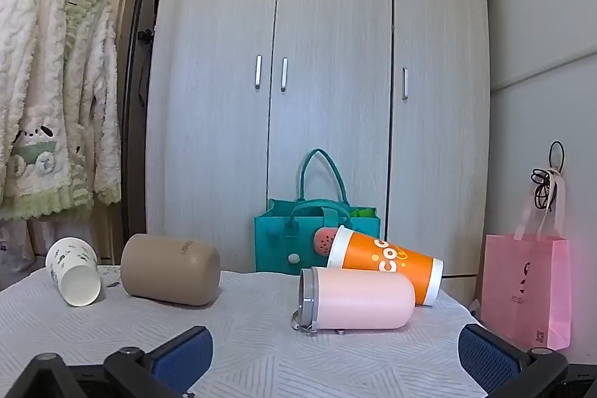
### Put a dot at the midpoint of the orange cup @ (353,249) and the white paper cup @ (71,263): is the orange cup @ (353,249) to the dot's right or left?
right

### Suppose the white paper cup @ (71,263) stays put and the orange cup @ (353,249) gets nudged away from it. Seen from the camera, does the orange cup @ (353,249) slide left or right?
right

